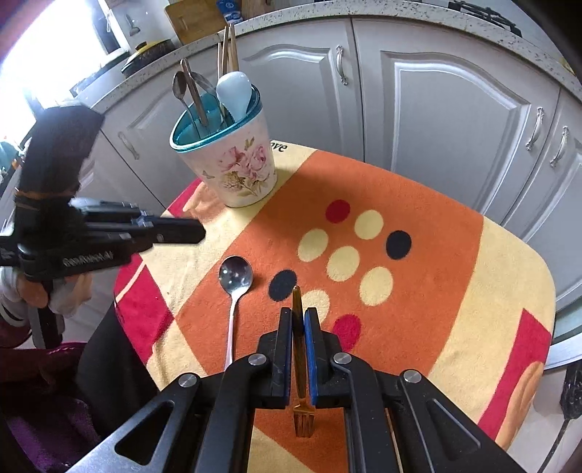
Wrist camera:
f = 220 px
Question: How far away does the surface at (333, 219) sit from the point where this was shot? No need to be exact.
Answer: 251mm

Question: Hey, which is nearer the camera, the surface at (271, 207) or the surface at (331, 389)?
Answer: the surface at (331, 389)

Question: What's the camera depth reading for the surface at (385, 305)? No need to be exact.
Answer: 191mm

